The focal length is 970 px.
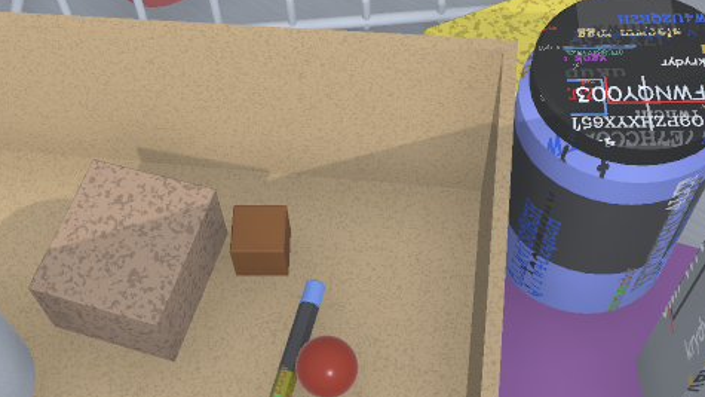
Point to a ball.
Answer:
(327, 366)

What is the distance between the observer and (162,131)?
1.741ft

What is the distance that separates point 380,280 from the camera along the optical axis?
0.515m

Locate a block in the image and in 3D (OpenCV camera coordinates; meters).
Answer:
[260, 240], at (-0.047, 0.021, 0.498)

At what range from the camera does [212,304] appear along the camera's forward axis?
0.510 m

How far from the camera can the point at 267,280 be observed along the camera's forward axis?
517 millimetres

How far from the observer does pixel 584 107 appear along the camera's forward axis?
392 millimetres

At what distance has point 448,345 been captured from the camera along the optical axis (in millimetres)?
495

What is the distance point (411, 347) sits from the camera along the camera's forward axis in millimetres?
495

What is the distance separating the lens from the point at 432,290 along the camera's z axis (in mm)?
511

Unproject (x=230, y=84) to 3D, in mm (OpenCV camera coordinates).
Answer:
(-61, -58, 487)
